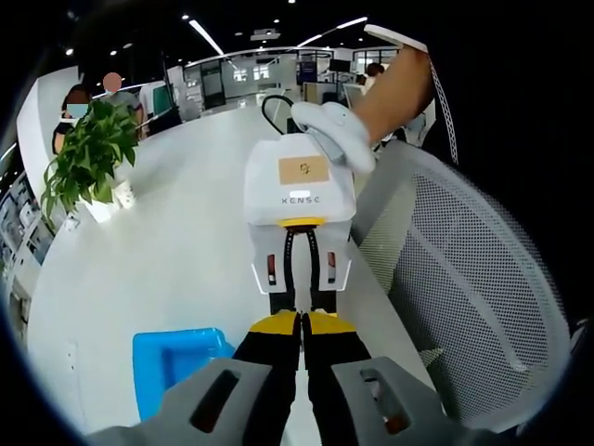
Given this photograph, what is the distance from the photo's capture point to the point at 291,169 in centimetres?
13.7

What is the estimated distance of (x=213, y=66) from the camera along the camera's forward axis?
11.768 feet

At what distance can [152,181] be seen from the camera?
19.78 inches

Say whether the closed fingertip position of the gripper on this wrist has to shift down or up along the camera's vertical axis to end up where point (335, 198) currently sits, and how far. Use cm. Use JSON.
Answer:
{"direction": "up", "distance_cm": 7.7}

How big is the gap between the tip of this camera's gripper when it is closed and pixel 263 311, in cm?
12.8

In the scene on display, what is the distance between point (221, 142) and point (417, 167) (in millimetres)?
708

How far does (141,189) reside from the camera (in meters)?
0.474

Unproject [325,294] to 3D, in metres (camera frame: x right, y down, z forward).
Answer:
(0.022, 0.062, 0.163)

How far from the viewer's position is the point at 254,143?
0.643 meters

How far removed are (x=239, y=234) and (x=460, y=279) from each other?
337 mm

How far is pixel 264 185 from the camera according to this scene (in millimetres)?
138

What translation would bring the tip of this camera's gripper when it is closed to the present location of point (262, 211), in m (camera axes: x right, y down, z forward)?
(-0.031, -0.067, 0.023)

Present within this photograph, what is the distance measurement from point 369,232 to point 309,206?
0.214m

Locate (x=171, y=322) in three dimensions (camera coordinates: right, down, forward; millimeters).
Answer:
(-177, 135, 199)

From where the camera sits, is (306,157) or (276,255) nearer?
(306,157)

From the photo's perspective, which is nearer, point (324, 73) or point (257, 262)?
point (257, 262)

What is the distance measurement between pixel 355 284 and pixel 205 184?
417 mm

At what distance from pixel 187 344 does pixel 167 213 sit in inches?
12.65

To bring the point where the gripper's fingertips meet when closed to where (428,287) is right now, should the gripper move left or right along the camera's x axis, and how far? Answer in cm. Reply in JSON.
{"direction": "right", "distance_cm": 17.1}

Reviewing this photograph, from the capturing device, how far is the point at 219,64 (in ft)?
11.811

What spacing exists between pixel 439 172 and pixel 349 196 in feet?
0.531

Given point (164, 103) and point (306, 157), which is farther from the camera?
point (164, 103)

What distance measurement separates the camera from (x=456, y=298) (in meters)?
0.173

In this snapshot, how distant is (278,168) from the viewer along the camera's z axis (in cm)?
13.7

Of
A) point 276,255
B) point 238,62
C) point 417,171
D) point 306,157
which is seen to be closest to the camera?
point 306,157

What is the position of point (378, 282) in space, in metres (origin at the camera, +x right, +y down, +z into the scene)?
(0.106, 0.079, 0.244)

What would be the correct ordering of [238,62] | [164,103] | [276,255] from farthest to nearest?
[238,62]
[164,103]
[276,255]
